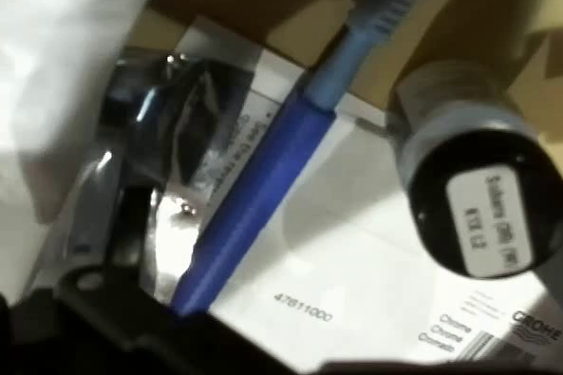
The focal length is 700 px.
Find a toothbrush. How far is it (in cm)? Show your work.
Position in the image: (262, 190)
Edge pixels: (272, 119), (316, 149)
Size in the image = √((316 - 272)² + (149 - 119)²) = 53 px
Physical size ≈ 1.3 cm
Depth = focal length · physical size / size in the image = 700 · 1.3 / 53 = 17.2 cm
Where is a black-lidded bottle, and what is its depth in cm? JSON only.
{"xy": [467, 161], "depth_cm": 14.2}
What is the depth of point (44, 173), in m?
0.13
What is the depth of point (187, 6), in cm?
15.4
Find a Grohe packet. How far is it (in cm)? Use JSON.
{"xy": [356, 249], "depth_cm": 20.1}
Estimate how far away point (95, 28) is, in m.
0.12
